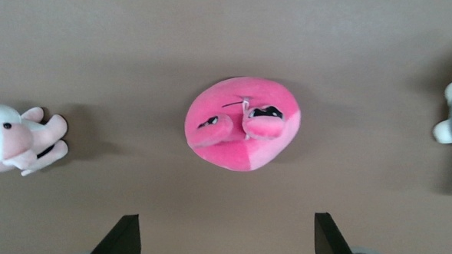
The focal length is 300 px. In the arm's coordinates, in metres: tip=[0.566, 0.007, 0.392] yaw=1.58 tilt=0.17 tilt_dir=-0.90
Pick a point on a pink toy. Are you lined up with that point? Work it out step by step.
Pink toy: pixel (244, 119)
Going straight down, the gripper lands at: (259, 122)
Offset right in the picture ≈ -0.022 m
Offset up in the picture ≈ 0.000 m
Picture right, in the arm's axes = (cos(yaw), sin(yaw)) = (cos(1.58), sin(1.58)) = (-0.009, 1.000)
Picture up, in the arm's axes = (-sin(yaw), cos(yaw)) = (-1.000, -0.009)
Move = offset right × picture right + offset up × picture up = -0.022 × (-0.009, 1.000) + 0.000 × (-1.000, -0.009) = (0.000, -0.022) m
New position = tip + move = (0.566, 0.007) + (0.000, -0.022) = (0.566, -0.015) m
Length of the move = √(0.000² + (-0.022)²) = 0.022 m
Lined up (within 0.02 m)? 0.022 ≥ 0.02, so no
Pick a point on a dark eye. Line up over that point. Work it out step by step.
Dark eye: pixel (212, 120)
Going straight down, the gripper lands at: (259, 122)
Offset right in the picture ≈ -0.066 m
Offset up in the picture ≈ -0.004 m
Picture right, in the arm's axes = (cos(yaw), sin(yaw)) = (cos(1.58), sin(1.58)) = (-0.009, 1.000)
Picture up, in the arm's axes = (-sin(yaw), cos(yaw)) = (-1.000, -0.009)
Move = offset right × picture right + offset up × picture up = -0.066 × (-0.009, 1.000) + (-0.004) × (-1.000, -0.009) = (0.005, -0.066) m
New position = tip + move = (0.566, 0.007) + (0.005, -0.066) = (0.571, -0.059) m
Length of the move = √(0.005² + (-0.066)²) = 0.066 m
Lined up before moving (within 0.02 m)? 0.066 ≥ 0.02, so no
